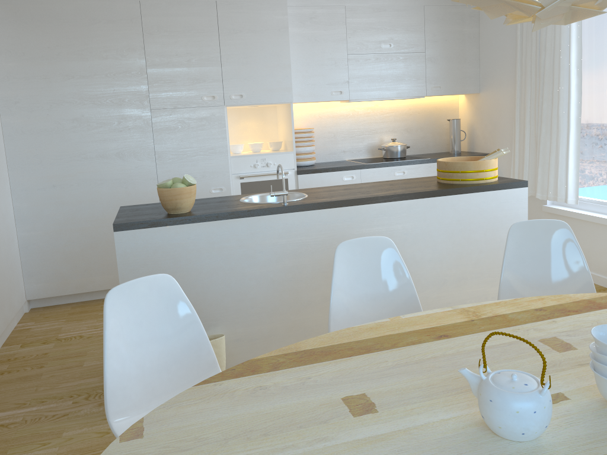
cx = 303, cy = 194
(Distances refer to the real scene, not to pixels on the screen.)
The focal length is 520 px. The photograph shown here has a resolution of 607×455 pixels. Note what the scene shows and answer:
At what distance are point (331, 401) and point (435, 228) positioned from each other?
1953 millimetres

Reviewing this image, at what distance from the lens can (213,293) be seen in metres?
2.76

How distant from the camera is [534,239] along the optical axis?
234 cm

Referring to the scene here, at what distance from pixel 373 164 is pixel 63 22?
111 inches

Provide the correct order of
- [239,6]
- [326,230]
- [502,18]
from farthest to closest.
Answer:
[502,18] > [239,6] > [326,230]

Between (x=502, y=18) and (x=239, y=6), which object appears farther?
(x=502, y=18)

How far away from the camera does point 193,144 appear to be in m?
4.39

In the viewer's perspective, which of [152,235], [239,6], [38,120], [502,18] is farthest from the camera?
[502,18]

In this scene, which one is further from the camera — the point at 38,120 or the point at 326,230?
the point at 38,120

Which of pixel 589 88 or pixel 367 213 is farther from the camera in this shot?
pixel 589 88

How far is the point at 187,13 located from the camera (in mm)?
4251

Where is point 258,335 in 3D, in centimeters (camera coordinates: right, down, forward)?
(-25, 77, 285)

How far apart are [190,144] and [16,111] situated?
132 centimetres

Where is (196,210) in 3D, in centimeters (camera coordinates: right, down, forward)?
(-58, 8, 285)

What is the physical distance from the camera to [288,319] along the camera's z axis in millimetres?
2889

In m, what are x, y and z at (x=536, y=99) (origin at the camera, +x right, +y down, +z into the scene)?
(1.95, -0.79, 4.40)

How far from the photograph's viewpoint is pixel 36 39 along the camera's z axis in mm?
3980

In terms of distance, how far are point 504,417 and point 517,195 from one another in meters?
2.36

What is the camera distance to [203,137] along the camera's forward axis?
441 centimetres

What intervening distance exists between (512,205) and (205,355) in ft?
7.02

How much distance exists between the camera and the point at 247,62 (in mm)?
4431

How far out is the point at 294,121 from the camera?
5.21 m

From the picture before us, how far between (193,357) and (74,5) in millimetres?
3256
